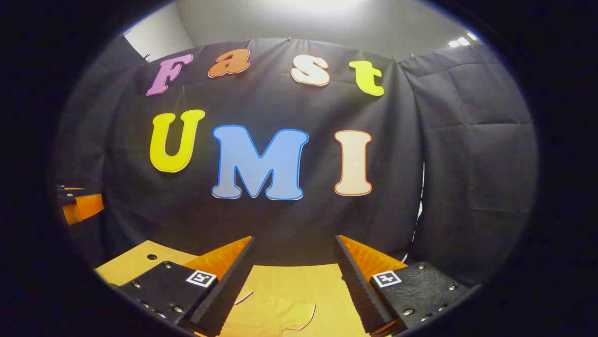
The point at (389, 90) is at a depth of 72.3 cm.
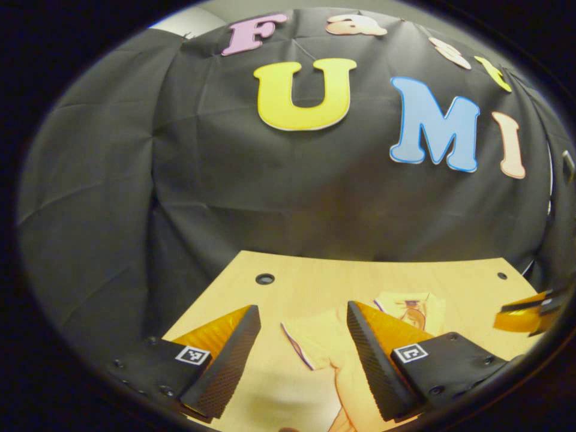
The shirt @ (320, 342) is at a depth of 28.6 cm.
